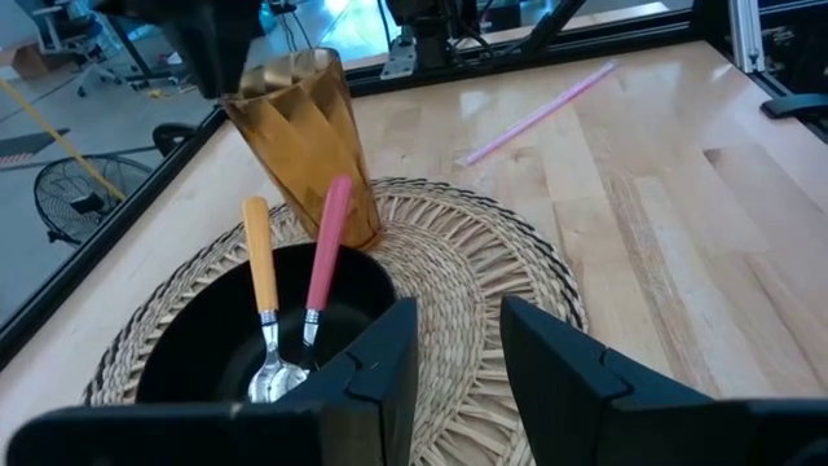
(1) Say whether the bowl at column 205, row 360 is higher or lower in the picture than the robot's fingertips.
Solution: Lower
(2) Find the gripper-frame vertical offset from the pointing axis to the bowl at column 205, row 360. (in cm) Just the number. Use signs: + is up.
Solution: -12.1
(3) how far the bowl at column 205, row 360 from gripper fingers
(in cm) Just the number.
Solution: 24.4
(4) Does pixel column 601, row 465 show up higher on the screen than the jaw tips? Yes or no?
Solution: No
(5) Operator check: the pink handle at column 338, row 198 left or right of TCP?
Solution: left
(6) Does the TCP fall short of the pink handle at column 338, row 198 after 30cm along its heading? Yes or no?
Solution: No
